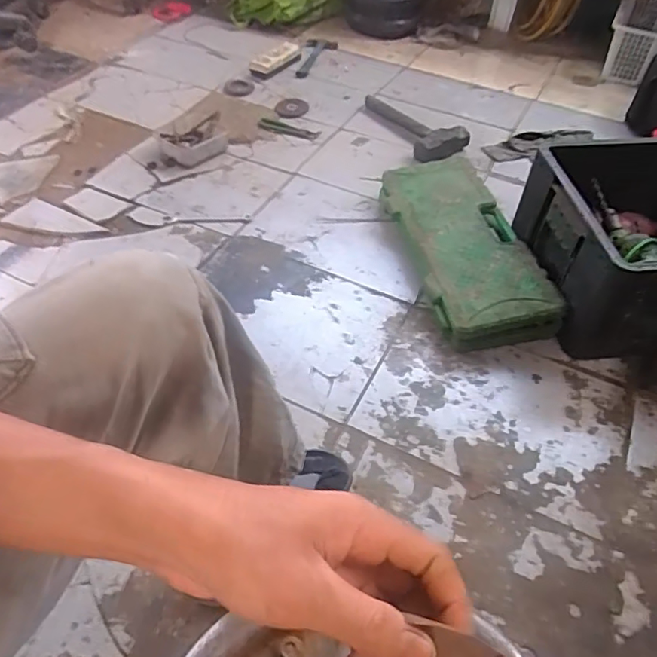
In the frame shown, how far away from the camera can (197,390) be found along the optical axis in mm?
382

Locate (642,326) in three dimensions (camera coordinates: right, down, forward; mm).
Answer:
(507, -3, 906)

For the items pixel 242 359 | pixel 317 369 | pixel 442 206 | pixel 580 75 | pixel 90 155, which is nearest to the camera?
pixel 242 359

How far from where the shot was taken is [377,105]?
155.2cm

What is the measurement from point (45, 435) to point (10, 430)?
16 millimetres

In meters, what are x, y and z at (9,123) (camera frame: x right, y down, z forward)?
(-0.825, -0.529, 1.451)

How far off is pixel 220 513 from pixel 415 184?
1078 mm

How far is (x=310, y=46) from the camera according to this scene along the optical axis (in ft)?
5.87

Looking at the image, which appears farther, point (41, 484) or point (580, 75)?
point (580, 75)

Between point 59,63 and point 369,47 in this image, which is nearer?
point 59,63

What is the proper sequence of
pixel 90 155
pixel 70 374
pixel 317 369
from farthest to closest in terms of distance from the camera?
pixel 90 155 → pixel 317 369 → pixel 70 374

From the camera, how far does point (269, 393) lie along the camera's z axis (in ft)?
1.74

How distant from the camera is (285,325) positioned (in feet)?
3.30

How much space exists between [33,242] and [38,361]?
0.96 m

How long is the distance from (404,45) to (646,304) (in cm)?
137.3

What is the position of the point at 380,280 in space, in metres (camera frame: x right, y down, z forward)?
(0.101, -0.094, 1.102)

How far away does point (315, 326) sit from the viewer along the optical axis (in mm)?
1018

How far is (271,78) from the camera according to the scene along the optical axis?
1631mm

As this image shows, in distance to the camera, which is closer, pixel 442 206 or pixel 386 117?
pixel 442 206

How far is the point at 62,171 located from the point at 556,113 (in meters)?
1.32

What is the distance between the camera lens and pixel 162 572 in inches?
9.79

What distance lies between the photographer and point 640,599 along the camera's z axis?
71.3 centimetres

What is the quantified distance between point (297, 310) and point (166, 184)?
0.50 meters
